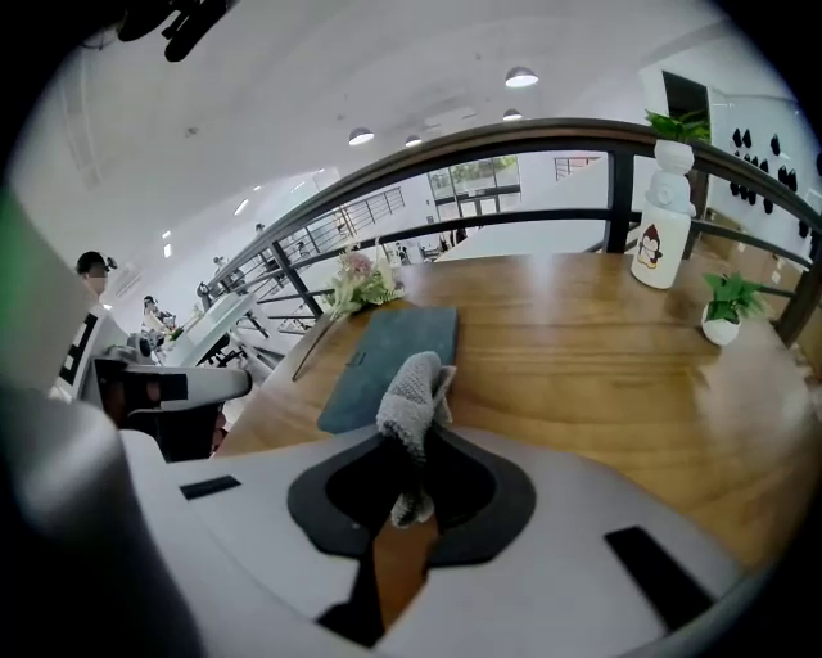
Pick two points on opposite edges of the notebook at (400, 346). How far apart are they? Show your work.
Real size: about 21.2 cm
Opposite edges: (326, 402), (452, 309)
Apparent size = sqrt((452 - 326)^2 + (402 - 309)^2) = 157 px
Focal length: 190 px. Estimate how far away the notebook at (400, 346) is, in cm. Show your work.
Depth = focal length * real size / apparent size = 190 * 21.2 / 157 = 25.7 cm
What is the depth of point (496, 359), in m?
0.22
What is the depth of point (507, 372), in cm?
20.0
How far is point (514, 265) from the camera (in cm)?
35.2
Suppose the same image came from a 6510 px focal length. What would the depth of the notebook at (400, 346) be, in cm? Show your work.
Depth = focal length * real size / apparent size = 6510 * 21.2 / 157 = 879.1 cm
